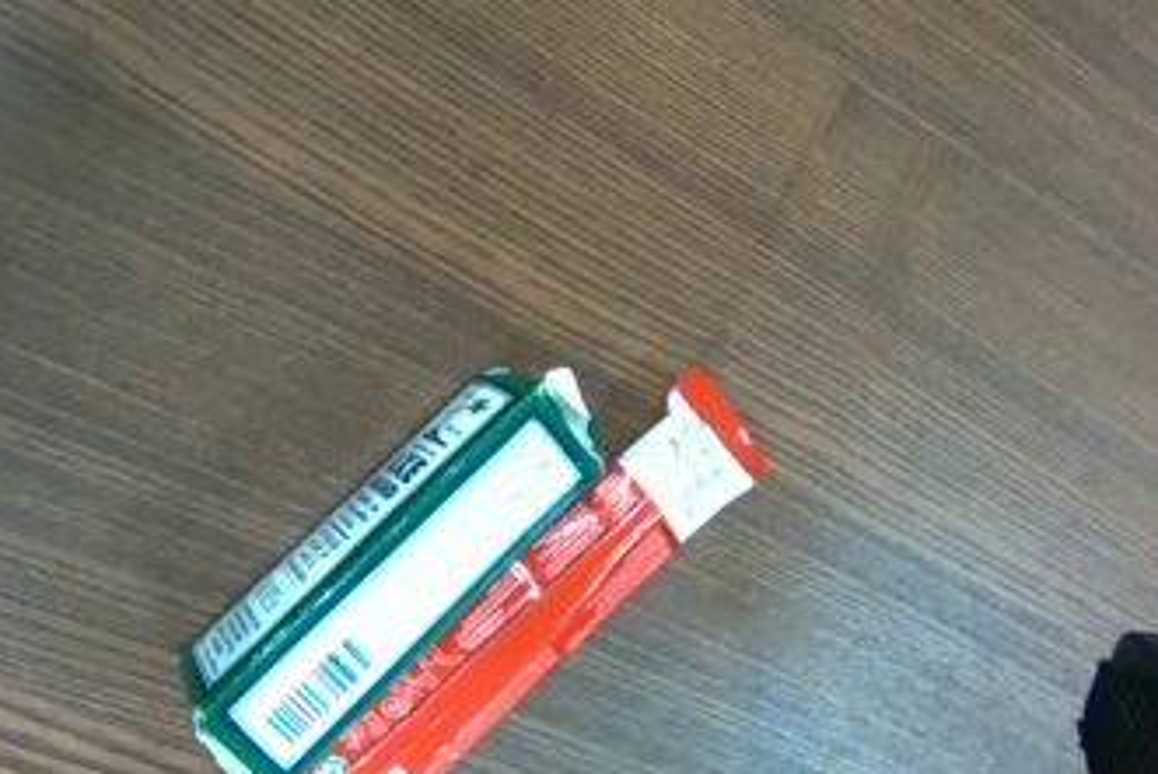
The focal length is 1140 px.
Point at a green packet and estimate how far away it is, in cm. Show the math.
Position in the image: (425, 537)
Edge pixels: (206, 749), (572, 382)
Span in pixels = √((572 - 206)² + (749 - 382)²) = 518 px
Actual span ≈ 10.1 cm
Depth = focal length × actual span / span in pixels = 1140 × 10.1 / 518 = 22.2 cm
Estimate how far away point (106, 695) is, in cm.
24.0
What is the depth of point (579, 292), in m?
0.277
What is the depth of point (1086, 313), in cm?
33.4
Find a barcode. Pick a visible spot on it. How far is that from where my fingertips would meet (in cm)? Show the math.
Where the fingertips would meet: pixel (519, 699), depth ≈ 9.5 cm
Barcode: pixel (344, 667), depth ≈ 22.3 cm
Ahead = object depth - fingertip depth = 22.3 - 9.5 = 12.8 cm
Right of the fingertips ≈ -3.6 cm
Down from the fingertips ≈ 3.9 cm
Total distance = √(ahead² + right² + down²) = √(12.8² + (-3.6)² + 3.9²) = 13.9 cm
